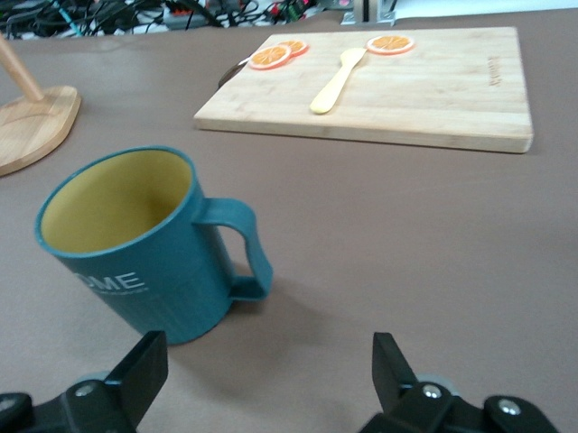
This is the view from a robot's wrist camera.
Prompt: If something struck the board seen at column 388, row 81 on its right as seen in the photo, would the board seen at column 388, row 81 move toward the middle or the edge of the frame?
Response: the middle

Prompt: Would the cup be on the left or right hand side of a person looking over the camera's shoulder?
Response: left

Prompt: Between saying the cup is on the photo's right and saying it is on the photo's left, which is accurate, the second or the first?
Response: the second

